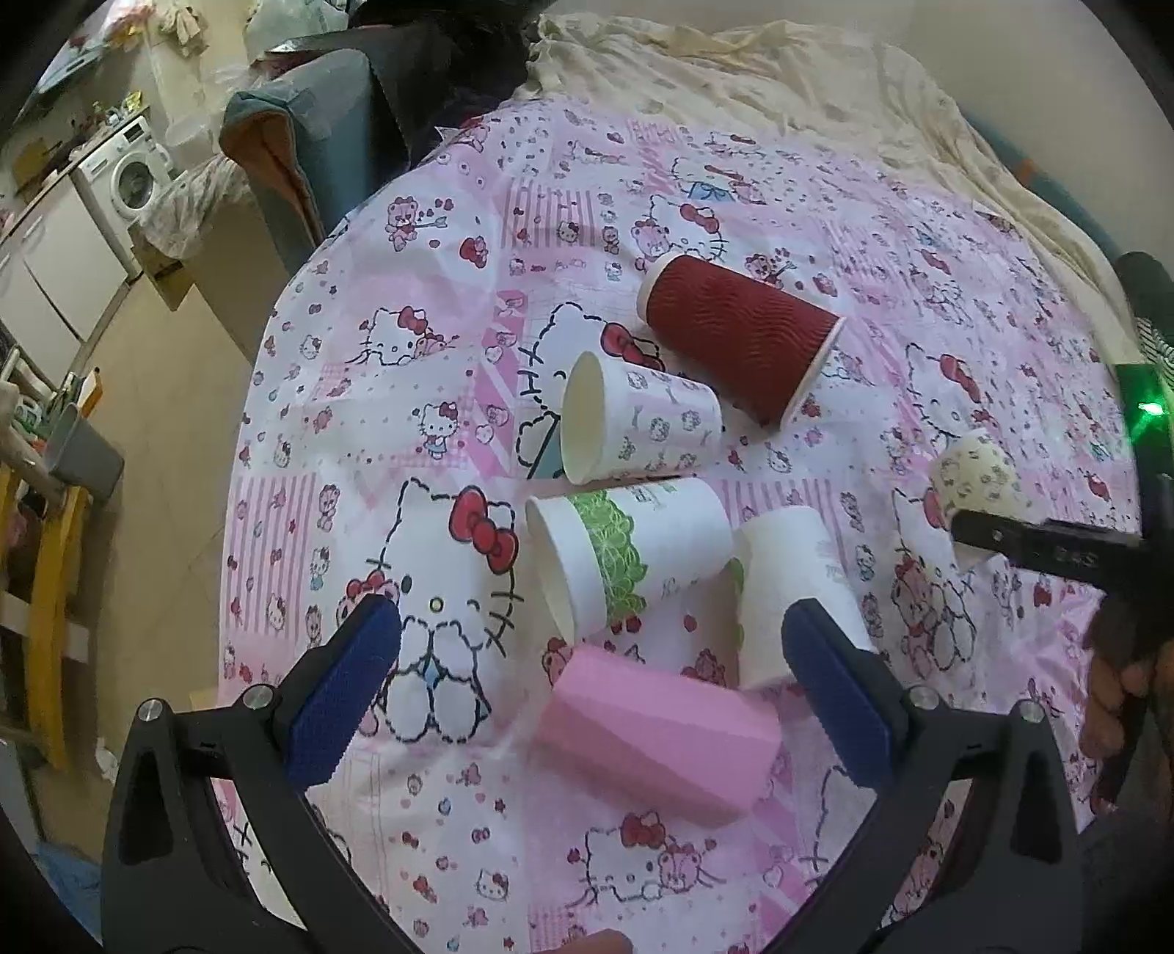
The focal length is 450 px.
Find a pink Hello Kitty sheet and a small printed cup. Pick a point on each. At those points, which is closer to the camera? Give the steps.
Pink Hello Kitty sheet: pixel (413, 362), depth: about 27.5 cm
Small printed cup: pixel (613, 551), depth: about 17.7 cm
Comparison: 17.7 < 27.5
Closer: small printed cup
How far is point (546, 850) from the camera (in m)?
0.161
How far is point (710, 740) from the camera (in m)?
0.150
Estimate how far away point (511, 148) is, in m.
0.380
